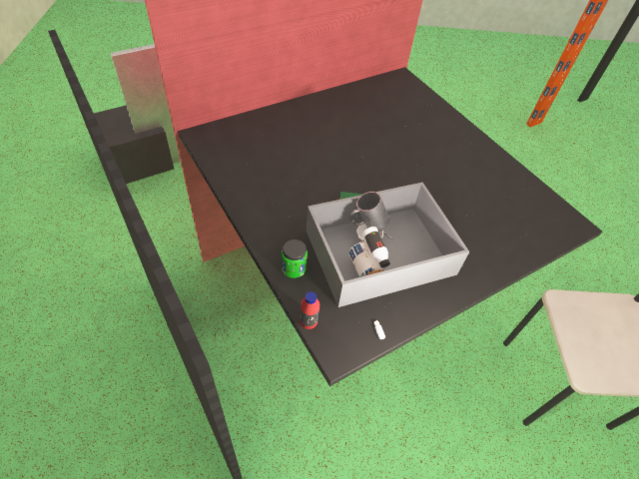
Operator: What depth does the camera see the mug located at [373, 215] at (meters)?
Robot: The mug located at [373, 215] sits about 1.40 m away.
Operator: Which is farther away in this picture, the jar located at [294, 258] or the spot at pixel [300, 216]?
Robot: The spot at pixel [300, 216].
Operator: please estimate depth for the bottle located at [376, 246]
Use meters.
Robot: Depth: 1.33 m.
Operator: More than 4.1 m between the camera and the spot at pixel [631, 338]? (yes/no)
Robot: No
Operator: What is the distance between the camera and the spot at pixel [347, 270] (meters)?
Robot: 1.41 m.
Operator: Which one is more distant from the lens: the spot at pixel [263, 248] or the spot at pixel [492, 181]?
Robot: The spot at pixel [492, 181] sits farther back.
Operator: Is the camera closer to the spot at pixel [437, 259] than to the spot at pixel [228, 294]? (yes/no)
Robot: Yes
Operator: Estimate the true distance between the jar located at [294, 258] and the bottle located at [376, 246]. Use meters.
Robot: roughly 0.24 m
